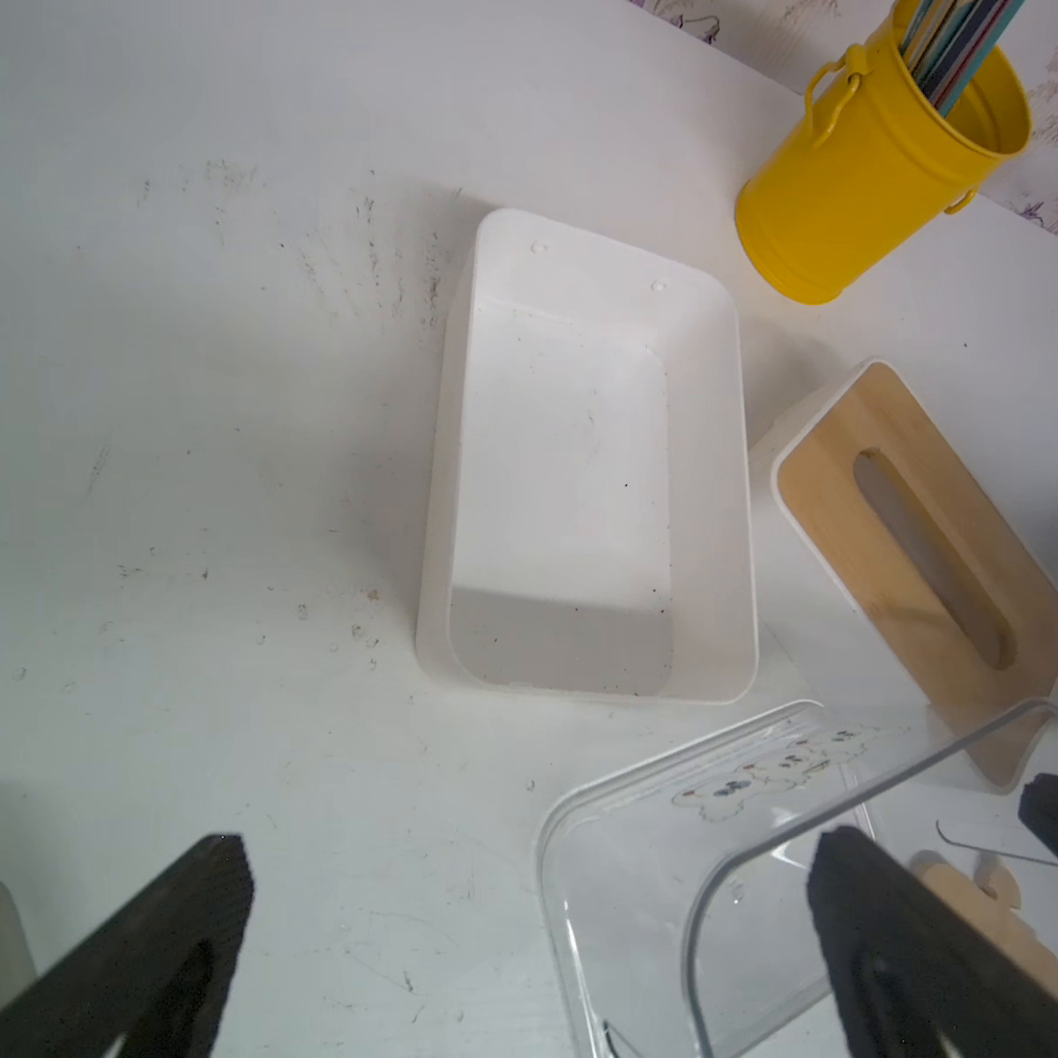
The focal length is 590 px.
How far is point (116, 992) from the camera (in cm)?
6.7
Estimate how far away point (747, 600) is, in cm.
23.8
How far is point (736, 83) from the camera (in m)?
0.420
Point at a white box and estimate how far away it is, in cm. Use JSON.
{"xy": [588, 592], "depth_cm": 27.5}
